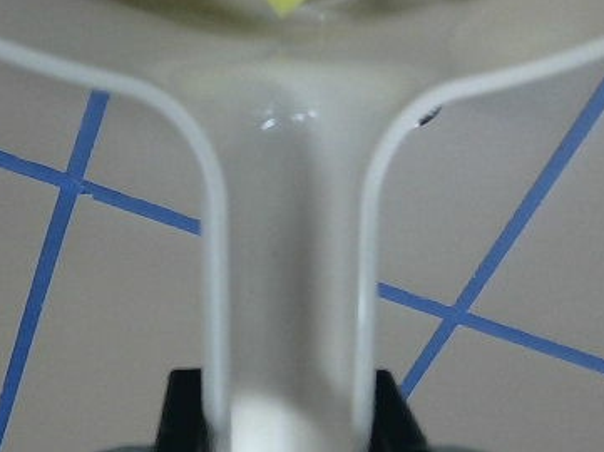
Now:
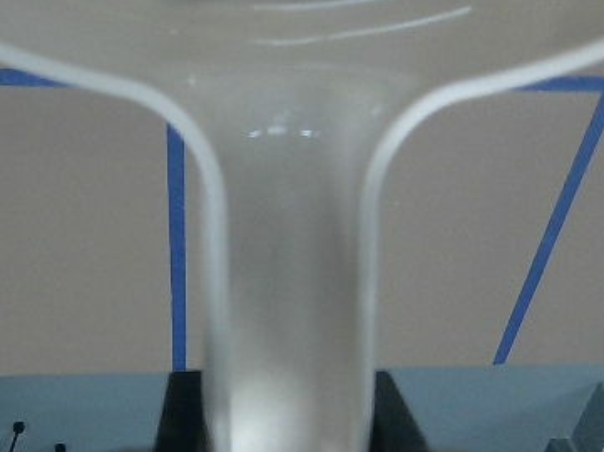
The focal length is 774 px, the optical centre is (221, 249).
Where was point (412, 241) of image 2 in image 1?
hidden
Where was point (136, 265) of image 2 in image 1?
out of view
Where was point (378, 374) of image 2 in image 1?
on the gripper
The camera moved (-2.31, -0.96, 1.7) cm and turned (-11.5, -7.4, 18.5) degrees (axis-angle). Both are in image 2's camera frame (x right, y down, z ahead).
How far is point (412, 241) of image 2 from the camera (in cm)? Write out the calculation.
Same point in image 1: hidden, so can't triangulate
Estimated depth ≈ 46.8 cm
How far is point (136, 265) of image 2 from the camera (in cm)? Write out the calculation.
Same point in image 1: out of view, so can't triangulate
Estimated depth ≈ 46.6 cm
